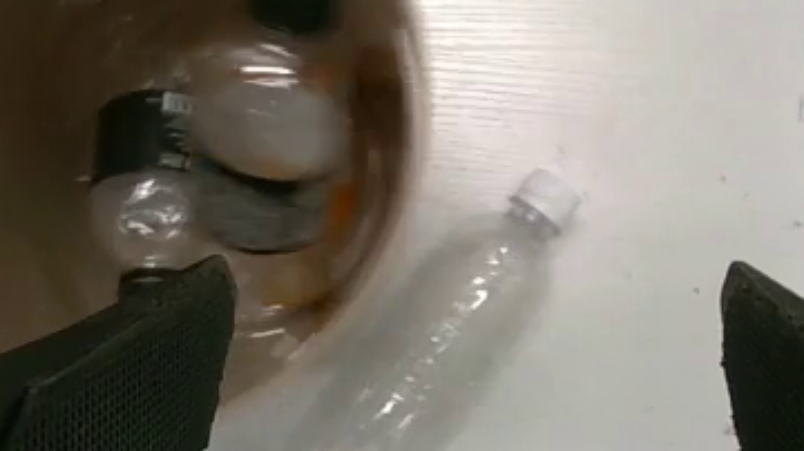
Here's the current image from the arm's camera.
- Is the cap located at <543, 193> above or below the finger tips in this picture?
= above
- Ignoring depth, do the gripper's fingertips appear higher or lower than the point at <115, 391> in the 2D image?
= higher
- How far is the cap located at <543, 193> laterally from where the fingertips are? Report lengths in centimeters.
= 2.3 to the right
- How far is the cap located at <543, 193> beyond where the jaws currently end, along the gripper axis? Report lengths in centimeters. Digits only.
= 22.9
